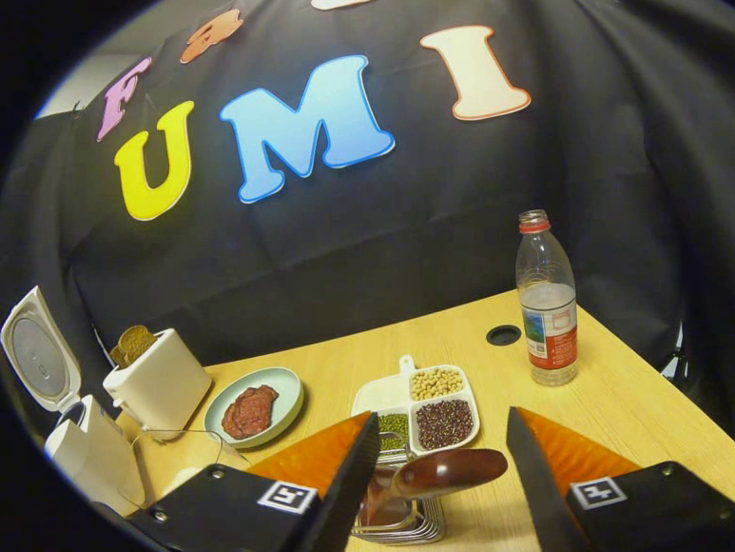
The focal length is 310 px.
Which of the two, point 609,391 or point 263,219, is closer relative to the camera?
point 609,391

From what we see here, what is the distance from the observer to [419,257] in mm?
569

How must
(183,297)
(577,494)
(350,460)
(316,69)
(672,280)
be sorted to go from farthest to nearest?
(183,297) > (316,69) > (672,280) > (350,460) > (577,494)

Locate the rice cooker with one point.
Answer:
[82, 447]

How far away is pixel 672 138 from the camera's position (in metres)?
0.272

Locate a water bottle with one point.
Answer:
(548, 309)

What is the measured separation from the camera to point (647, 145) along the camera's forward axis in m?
0.338

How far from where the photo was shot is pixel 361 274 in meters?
0.597

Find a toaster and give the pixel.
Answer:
(158, 384)

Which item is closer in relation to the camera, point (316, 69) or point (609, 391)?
point (609, 391)

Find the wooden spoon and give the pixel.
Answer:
(438,473)

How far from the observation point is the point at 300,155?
1.802 ft

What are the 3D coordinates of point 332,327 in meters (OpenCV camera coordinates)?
(-0.078, 0.123, 0.644)

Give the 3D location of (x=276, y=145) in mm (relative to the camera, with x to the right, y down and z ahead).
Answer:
(-198, -293, 551)

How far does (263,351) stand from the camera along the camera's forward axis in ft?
2.299

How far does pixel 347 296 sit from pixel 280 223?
215 millimetres

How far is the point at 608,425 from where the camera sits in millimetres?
188

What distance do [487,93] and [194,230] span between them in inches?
27.35

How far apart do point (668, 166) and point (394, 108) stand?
52.6 cm

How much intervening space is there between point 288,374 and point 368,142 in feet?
1.577

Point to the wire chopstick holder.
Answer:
[400, 519]

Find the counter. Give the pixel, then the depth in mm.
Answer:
[638,414], 177 mm

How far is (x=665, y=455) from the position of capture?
119mm
